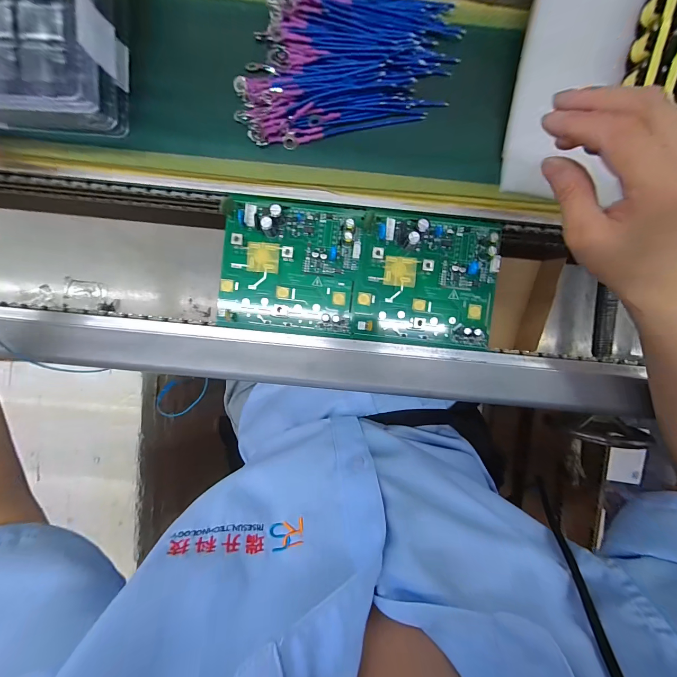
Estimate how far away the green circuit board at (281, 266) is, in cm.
27.5
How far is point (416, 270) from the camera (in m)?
0.27
